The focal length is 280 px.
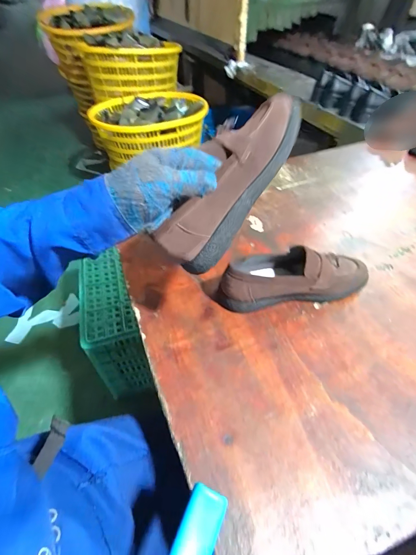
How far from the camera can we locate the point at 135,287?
49.7 cm

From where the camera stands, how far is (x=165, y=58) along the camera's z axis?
1519 mm

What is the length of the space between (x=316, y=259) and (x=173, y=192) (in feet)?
0.841

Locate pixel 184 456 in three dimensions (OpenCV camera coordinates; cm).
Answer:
(-2.7, 20.5, 32.0)

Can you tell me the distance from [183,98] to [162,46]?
0.285m

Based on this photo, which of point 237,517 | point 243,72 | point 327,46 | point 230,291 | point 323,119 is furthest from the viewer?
point 327,46

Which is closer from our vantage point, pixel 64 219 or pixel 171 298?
pixel 64 219

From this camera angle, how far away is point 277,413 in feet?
1.156

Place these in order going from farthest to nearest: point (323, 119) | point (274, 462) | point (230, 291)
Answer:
point (323, 119) > point (230, 291) > point (274, 462)

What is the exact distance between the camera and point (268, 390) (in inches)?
14.65

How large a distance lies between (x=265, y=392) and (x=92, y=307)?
0.631 m

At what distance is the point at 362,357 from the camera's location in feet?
1.316

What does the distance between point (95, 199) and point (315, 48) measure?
76.23 inches

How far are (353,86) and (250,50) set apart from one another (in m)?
0.996

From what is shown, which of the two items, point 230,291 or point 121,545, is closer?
point 121,545

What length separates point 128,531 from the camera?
0.311 metres

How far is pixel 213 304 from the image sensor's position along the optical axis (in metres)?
0.467

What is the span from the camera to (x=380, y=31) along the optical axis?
5.096 ft

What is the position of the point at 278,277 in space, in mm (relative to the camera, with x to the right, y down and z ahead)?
(108, 0, 423)

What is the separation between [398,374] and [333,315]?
116 mm

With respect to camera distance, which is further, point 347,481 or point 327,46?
point 327,46

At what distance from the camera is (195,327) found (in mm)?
439

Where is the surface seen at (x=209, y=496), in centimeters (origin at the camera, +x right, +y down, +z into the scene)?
(0.2, 20.7, 26.5)
